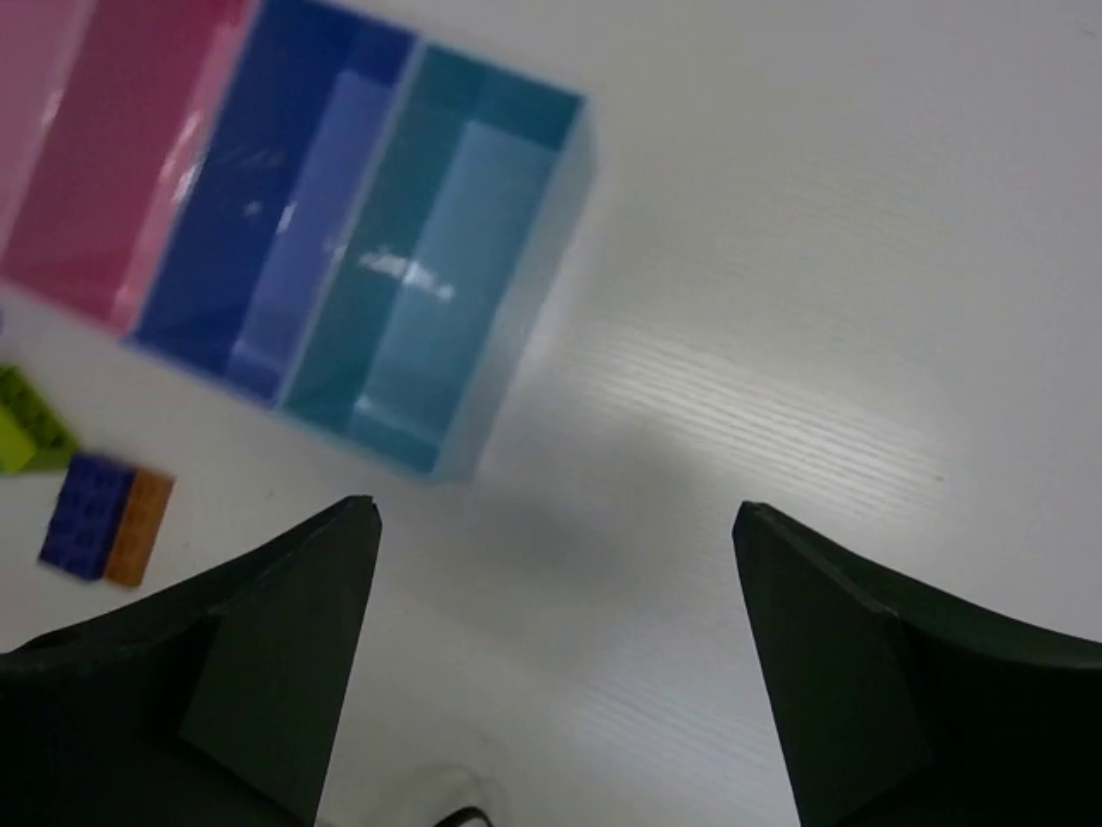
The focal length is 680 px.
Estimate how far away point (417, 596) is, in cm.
34.2
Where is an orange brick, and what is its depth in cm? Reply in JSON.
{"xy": [150, 490], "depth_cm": 35.0}
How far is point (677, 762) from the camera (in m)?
0.326
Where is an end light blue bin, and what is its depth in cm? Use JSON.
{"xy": [476, 197], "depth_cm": 33.6}
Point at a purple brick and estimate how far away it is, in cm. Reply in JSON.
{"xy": [93, 495], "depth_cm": 34.5}
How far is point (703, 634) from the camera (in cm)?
32.5
